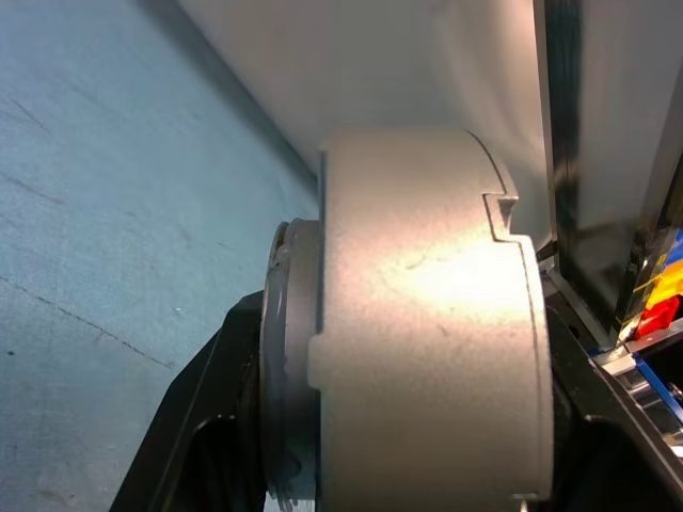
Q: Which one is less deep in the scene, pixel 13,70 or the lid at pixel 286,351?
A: the lid at pixel 286,351
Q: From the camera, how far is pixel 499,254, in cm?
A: 6.4 centimeters
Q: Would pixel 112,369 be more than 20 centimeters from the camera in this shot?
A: no
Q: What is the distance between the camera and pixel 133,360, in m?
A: 0.166 meters
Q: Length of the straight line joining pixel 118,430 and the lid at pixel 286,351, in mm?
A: 114 millimeters
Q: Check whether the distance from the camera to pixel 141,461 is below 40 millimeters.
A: no
